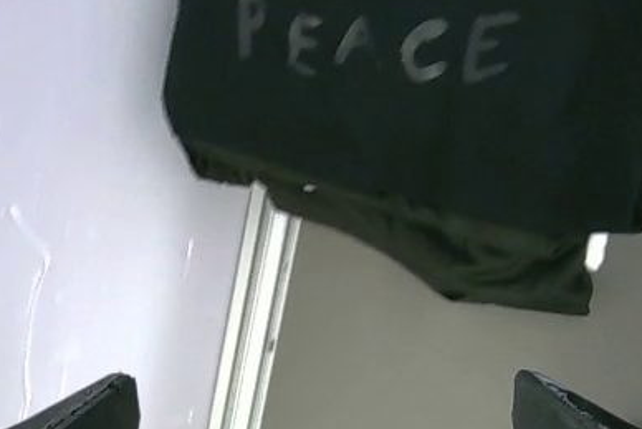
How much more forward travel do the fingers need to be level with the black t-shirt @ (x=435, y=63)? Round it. Still 7 in.
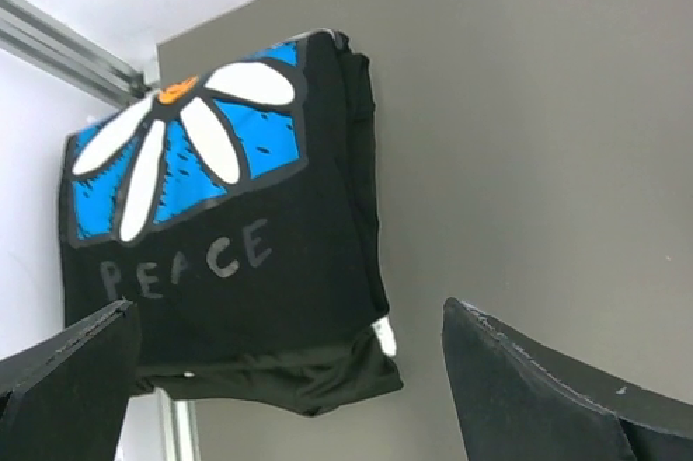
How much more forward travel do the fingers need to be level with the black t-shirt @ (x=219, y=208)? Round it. Still 6 in.
